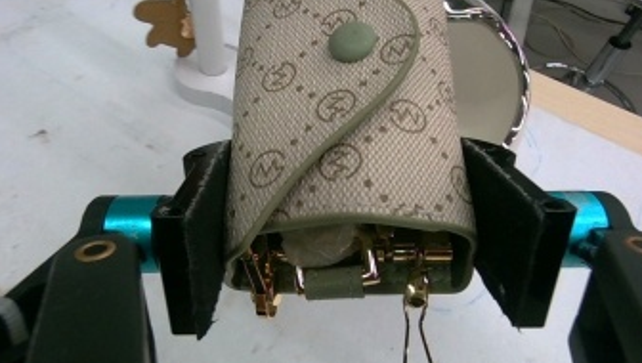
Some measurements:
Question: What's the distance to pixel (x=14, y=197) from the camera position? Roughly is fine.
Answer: About 25 cm.

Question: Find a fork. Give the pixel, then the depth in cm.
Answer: I don't see any fork in this image.

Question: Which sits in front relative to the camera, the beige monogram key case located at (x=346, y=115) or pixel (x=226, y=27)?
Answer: The beige monogram key case located at (x=346, y=115).

